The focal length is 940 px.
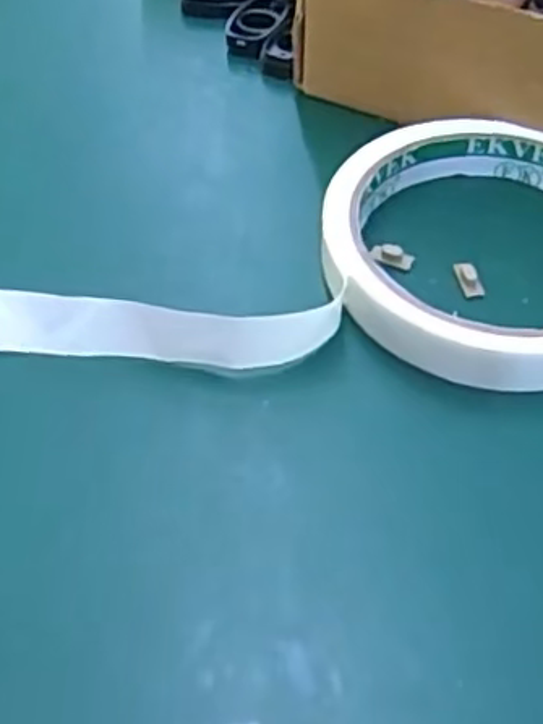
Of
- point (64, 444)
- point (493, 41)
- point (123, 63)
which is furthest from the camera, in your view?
point (123, 63)

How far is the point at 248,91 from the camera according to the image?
317mm

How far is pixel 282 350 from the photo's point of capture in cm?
23.4

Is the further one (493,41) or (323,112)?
(323,112)

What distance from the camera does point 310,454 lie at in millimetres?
220

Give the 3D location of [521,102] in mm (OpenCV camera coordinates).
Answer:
(76, -79, 274)

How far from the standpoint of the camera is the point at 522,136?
0.891ft

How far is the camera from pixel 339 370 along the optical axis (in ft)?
0.781

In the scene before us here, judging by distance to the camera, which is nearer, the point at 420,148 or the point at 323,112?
the point at 420,148

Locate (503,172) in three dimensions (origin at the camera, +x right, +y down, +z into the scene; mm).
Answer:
(72, -58, 282)

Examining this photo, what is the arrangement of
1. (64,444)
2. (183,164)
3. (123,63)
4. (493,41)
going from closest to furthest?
(64,444), (493,41), (183,164), (123,63)

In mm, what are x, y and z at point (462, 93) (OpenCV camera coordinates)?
(60, -83, 281)

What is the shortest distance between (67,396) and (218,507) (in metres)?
0.050

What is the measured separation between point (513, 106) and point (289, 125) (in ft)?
0.243

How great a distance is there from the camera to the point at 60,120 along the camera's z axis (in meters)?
0.310

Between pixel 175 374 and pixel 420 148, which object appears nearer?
pixel 175 374

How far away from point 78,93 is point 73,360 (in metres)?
0.126

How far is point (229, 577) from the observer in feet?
0.664

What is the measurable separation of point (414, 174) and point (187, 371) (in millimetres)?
96

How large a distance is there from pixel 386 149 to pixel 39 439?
0.126m

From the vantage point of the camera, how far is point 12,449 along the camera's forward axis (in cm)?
22.4

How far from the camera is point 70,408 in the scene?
9.12 inches
